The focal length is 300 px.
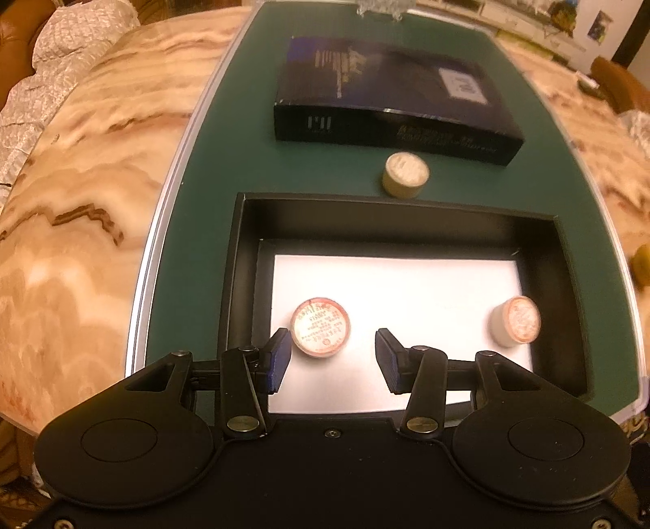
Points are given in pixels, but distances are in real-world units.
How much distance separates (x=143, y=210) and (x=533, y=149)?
19.04 inches

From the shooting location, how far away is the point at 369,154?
291 mm

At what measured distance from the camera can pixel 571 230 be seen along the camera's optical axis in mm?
283

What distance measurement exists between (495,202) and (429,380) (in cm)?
26.9

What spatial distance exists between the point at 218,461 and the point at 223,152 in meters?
0.288

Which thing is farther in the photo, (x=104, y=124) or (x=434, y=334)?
(x=104, y=124)

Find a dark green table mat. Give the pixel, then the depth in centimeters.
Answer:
(406, 28), 45.5 centimeters

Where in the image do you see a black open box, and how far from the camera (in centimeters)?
[240,265], 18.2 centimeters

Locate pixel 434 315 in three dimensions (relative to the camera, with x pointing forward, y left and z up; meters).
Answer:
(0.227, -0.081, -0.041)

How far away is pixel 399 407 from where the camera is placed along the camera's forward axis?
19.8 centimetres

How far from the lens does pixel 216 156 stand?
0.277 m

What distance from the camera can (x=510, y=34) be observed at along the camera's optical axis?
1.355 m

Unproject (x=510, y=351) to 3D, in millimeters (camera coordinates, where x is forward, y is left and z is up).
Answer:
(217, -151, -75)

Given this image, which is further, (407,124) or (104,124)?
(104,124)

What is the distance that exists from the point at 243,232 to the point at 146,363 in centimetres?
13.0

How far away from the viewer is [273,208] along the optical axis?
202 millimetres

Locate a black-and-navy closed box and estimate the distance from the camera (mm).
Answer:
(390, 102), 260 mm

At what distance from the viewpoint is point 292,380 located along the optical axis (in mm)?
200

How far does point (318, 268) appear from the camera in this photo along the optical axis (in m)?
0.235

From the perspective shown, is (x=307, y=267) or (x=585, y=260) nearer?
(x=307, y=267)
